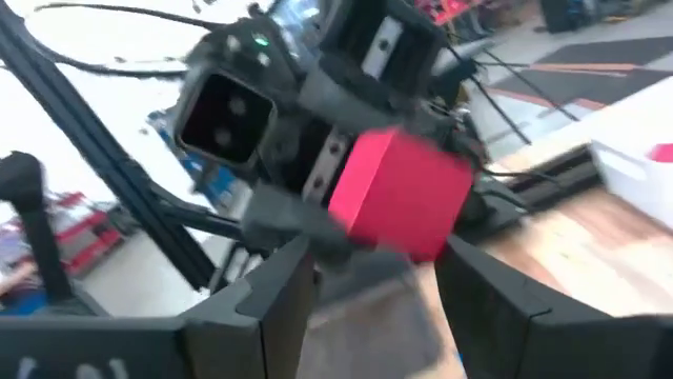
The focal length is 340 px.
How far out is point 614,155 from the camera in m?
0.342

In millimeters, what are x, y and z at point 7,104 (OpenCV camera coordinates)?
(-2685, -693, 2732)

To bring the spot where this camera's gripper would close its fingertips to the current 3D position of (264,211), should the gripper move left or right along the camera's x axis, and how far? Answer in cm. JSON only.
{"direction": "left", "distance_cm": 4.5}

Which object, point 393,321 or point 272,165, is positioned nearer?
point 272,165

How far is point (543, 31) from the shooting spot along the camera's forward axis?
428.9cm

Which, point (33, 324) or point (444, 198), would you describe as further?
point (444, 198)

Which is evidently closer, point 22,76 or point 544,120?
point 22,76

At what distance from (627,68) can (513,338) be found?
3.309 meters

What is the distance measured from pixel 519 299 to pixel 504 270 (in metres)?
0.015

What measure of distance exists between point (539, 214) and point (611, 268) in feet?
0.388

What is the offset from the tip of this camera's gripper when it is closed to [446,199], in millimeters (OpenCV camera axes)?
(21, -16, -8)

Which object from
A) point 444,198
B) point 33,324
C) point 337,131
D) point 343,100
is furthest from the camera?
point 337,131

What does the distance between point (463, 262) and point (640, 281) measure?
31.3 cm

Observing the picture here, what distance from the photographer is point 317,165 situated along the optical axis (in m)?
0.176

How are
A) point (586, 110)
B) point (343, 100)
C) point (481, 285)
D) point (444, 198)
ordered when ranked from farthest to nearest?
point (586, 110)
point (343, 100)
point (444, 198)
point (481, 285)

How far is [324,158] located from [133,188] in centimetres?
32.3

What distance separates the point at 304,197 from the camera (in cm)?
17.7

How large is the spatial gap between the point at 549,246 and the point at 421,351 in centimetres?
18.1

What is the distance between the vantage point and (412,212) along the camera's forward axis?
0.330ft

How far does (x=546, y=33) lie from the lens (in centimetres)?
414.2

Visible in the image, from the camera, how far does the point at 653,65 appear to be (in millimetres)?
2314

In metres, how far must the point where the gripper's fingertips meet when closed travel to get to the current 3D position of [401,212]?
0.017

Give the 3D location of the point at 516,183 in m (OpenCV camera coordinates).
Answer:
(0.241, -0.010, 0.469)

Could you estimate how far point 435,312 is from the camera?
14.67 inches

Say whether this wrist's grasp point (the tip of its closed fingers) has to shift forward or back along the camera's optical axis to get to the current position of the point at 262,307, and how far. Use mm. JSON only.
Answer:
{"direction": "back", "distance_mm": 48}

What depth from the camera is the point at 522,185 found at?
0.464 metres

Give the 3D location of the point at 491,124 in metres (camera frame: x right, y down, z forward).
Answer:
(1.229, -0.541, 2.793)
